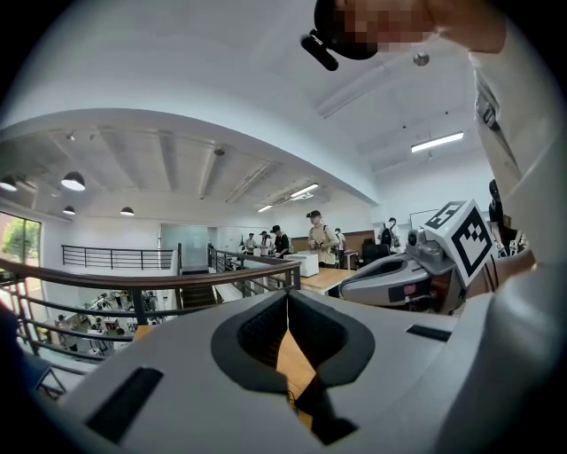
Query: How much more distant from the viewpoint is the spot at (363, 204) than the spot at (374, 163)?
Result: 0.66 m
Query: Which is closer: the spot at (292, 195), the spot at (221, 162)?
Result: the spot at (221, 162)
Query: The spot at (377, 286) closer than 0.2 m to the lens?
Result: yes
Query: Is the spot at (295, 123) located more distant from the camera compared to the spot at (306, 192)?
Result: no
